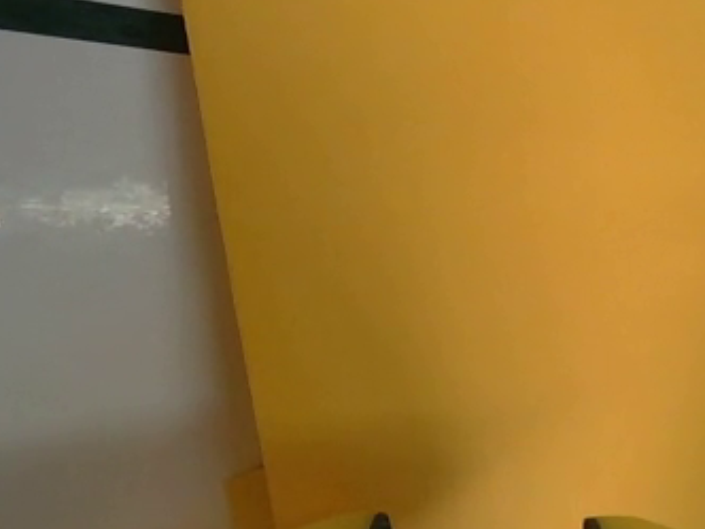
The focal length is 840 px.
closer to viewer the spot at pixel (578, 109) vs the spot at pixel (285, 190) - the spot at pixel (285, 190)
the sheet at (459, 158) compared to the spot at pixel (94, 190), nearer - the spot at pixel (94, 190)
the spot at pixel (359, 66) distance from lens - 10.4cm
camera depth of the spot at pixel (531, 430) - 12.2cm
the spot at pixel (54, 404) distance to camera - 9.0cm
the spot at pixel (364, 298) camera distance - 10.7cm
